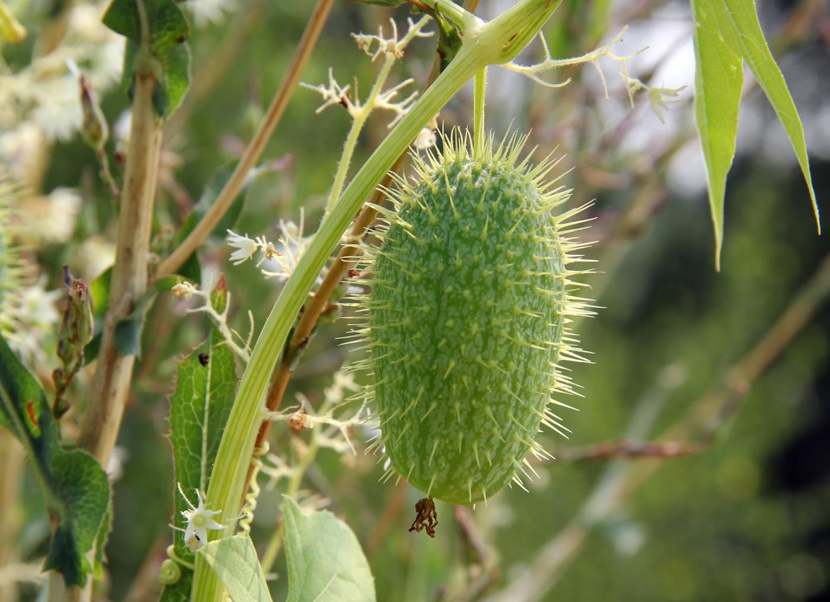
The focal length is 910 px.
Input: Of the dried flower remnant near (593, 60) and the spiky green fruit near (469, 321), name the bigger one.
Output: the spiky green fruit
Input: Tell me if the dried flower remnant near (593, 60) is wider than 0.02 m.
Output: no
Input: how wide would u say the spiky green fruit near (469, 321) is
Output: 0.029 m
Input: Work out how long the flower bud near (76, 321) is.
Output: 0.011 m
